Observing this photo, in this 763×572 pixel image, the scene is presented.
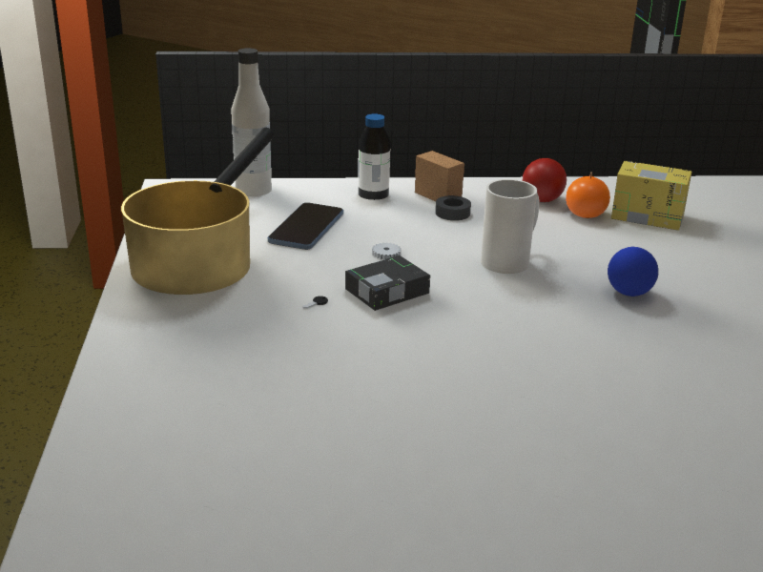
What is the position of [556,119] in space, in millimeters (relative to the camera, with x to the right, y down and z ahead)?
(355, -338, 1977)

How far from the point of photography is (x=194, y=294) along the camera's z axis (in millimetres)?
1293

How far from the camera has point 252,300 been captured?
1281 millimetres

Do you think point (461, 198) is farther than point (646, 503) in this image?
Yes

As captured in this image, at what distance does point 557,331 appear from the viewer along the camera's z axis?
123.0cm

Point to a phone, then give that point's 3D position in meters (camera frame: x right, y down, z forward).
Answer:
(305, 226), at (-0.114, -0.090, 1.471)

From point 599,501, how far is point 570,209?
681 mm

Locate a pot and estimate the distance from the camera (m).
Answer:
(197,248), 1.261 m

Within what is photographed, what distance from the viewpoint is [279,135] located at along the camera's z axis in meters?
1.950

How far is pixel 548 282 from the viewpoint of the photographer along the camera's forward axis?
52.99 inches

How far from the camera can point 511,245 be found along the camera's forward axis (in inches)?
52.99

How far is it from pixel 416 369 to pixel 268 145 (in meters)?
0.578

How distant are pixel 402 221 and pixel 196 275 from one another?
37.2 cm

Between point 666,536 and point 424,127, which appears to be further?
point 424,127

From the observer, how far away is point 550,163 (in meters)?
1.559

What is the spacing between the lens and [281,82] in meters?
1.899

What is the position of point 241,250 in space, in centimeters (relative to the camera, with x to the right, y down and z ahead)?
(-18.9, -4.8, 131.6)

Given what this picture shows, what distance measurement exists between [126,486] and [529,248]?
2.195 ft

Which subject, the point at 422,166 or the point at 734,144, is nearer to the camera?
the point at 422,166
